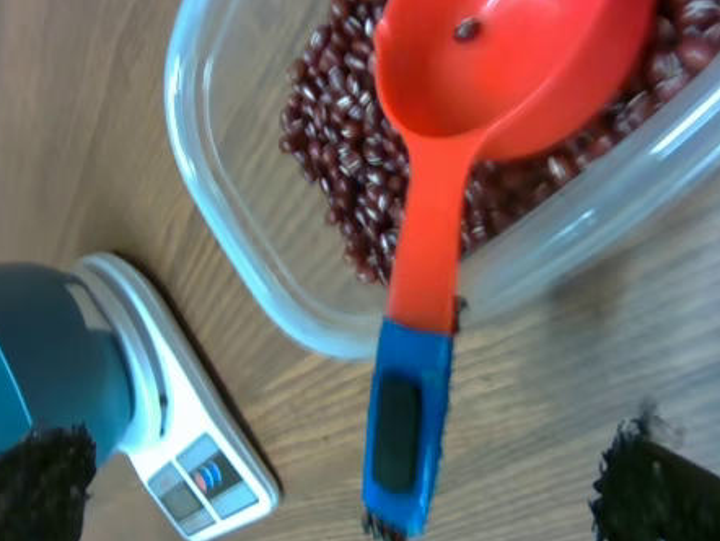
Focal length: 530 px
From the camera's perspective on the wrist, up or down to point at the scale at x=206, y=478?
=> down
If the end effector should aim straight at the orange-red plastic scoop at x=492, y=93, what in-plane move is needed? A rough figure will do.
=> 36 mm to the right / 54 mm up
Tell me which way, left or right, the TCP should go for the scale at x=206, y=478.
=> left
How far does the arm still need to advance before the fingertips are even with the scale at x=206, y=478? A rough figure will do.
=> 189 mm
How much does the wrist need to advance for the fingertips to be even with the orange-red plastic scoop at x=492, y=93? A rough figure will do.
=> 71 mm
